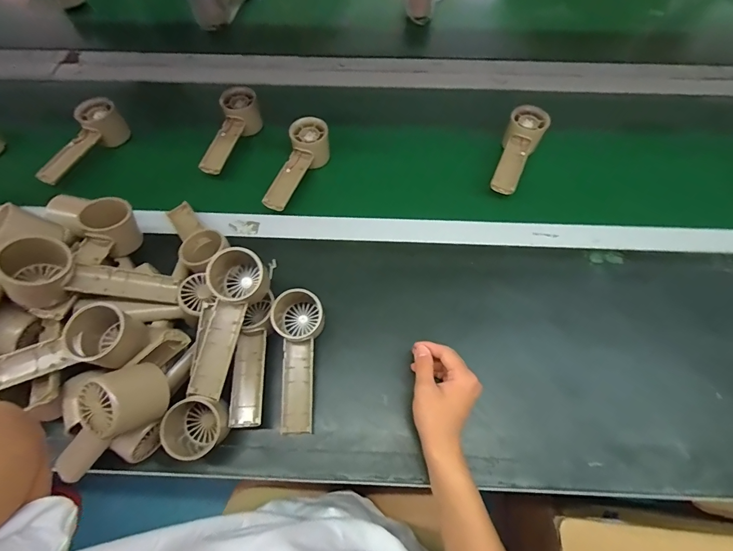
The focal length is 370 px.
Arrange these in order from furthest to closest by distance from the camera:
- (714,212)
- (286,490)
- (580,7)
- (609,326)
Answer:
(580,7) → (714,212) → (286,490) → (609,326)

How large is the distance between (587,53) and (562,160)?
627 mm

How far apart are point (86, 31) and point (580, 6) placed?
1211 millimetres

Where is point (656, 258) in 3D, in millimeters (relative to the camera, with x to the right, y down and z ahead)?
(405, -24, 521)

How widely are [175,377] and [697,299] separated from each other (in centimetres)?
66.8

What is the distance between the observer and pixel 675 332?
0.476 metres

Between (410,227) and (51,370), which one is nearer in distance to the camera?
(51,370)

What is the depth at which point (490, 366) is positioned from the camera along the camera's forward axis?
468mm

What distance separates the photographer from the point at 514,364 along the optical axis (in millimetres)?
463

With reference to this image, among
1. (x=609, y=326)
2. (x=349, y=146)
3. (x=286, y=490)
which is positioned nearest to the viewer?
(x=609, y=326)

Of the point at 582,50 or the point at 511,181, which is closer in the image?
the point at 511,181

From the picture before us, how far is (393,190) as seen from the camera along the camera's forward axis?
2.164 feet

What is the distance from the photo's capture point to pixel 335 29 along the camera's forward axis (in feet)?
2.764

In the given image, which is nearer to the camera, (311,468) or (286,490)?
(311,468)

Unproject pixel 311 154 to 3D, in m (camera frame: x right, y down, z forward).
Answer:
(-0.083, -0.184, 0.567)

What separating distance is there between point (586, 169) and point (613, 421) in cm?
69.0

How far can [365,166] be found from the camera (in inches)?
25.25

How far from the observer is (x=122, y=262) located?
19.01 inches

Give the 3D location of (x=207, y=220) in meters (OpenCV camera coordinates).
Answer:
(-0.236, -0.082, 0.552)

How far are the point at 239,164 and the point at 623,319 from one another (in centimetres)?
62.7

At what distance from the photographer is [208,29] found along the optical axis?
798mm

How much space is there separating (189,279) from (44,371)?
159mm

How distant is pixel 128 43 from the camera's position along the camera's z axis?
0.889 m
